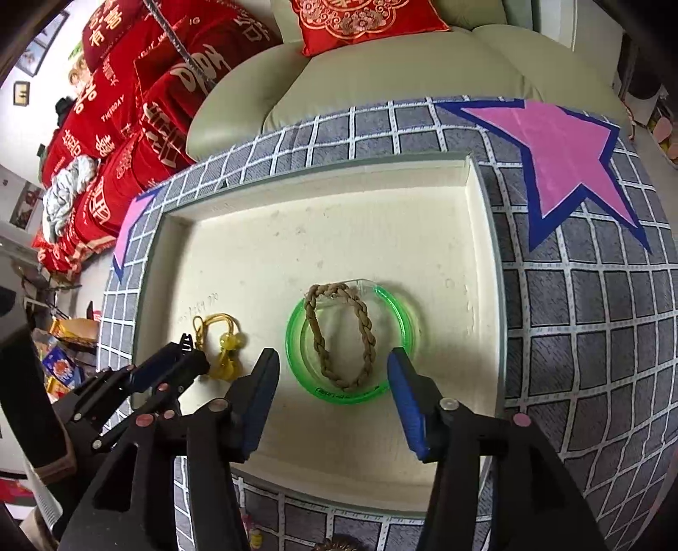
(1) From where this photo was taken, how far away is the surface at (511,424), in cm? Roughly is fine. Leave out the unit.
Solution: 6
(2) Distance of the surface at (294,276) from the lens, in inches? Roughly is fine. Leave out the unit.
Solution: 7
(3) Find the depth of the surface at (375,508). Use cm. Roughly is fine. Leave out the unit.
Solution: 10
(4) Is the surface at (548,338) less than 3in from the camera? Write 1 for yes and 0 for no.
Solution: 0
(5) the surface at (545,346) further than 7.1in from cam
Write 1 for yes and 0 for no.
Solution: 0
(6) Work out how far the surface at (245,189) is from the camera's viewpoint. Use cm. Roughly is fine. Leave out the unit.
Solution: 19
